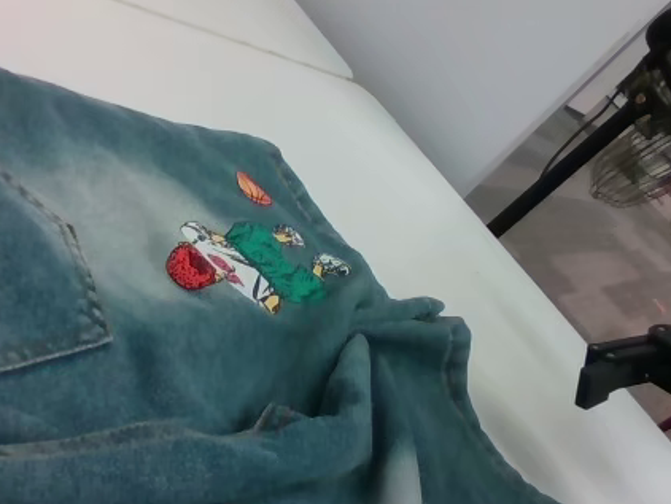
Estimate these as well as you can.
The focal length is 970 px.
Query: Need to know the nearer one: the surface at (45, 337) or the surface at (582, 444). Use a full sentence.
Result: Of the surface at (45, 337) and the surface at (582, 444), the shallower in depth is the surface at (45, 337).
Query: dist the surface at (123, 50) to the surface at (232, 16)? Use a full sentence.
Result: From the surface at (123, 50) to the surface at (232, 16) it is 0.252 m.
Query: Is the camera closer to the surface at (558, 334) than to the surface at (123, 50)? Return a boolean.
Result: False
